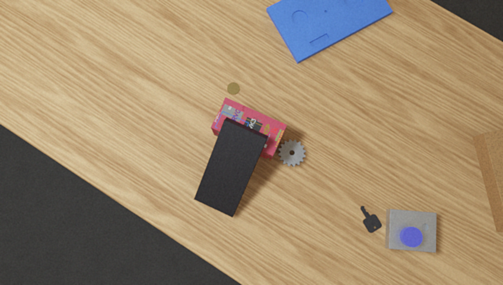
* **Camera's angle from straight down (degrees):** 9
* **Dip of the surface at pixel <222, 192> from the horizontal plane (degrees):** 32
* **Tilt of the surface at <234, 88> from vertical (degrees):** 90
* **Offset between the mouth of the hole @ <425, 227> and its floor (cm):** 0.6
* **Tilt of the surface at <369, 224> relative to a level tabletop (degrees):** 1
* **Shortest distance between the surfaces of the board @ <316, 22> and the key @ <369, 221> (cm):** 26.6
